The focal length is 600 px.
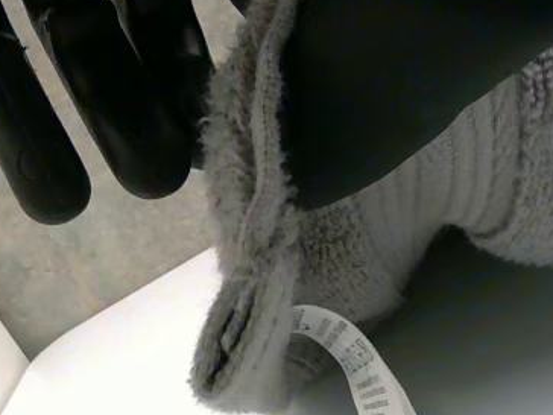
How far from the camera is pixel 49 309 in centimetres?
61.0

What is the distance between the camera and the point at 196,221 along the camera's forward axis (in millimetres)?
617

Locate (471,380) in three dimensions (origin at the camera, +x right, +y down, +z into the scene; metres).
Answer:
(0.085, 0.076, 0.271)

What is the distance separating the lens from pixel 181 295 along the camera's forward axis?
1.746ft

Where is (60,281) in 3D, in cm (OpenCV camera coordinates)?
(-22.7, 7.8, 60.7)

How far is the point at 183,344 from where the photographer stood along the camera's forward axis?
17.28 inches

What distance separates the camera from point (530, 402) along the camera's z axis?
249 millimetres

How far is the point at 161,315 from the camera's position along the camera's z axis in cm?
51.6

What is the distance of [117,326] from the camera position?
1.805 feet

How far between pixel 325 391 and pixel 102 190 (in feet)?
1.22

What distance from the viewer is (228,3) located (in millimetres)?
581

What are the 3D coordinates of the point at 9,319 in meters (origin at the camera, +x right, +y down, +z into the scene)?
(-0.281, 0.119, 0.604)

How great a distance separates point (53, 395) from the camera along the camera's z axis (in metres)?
0.47
